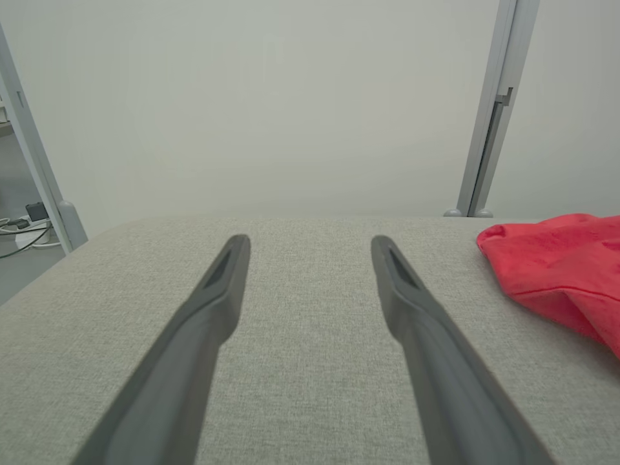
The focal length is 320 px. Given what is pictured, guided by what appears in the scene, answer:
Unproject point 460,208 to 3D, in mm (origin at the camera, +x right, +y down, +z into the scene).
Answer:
(343, -53, 704)

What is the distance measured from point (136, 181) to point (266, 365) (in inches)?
27.24

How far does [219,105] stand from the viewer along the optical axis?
0.646 meters

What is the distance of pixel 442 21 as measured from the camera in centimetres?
53.1

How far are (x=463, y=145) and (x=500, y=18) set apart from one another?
0.228m

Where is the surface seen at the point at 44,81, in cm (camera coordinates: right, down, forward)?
(-56.5, -32.2, 65.6)

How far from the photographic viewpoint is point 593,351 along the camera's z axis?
0.706ft

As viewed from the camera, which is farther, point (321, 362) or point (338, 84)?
point (338, 84)

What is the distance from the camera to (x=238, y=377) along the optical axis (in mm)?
217

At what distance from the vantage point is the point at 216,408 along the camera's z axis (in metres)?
0.200

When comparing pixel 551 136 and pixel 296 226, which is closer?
pixel 296 226

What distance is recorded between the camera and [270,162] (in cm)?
69.6

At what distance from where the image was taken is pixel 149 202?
0.782m

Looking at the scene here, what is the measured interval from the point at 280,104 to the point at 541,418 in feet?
2.018

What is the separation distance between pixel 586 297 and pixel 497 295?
74 mm

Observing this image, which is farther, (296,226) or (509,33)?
(509,33)

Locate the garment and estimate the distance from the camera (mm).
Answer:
(617, 271), 204 mm

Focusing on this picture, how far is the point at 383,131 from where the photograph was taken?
2.086 ft
